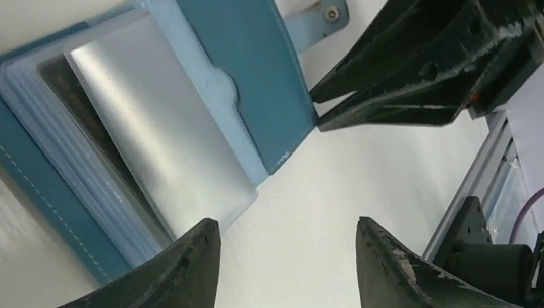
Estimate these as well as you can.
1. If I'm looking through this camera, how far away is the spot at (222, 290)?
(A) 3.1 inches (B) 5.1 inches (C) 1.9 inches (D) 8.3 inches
D
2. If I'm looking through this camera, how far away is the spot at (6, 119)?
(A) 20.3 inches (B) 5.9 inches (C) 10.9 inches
B
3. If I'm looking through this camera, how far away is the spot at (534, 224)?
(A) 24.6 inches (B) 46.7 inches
A
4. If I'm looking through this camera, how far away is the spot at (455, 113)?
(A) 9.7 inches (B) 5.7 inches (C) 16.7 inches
A
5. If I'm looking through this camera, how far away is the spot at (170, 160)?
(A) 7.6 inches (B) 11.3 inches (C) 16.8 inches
A
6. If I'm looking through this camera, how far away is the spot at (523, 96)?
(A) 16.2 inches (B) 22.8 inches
B
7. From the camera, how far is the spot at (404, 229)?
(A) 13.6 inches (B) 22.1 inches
A
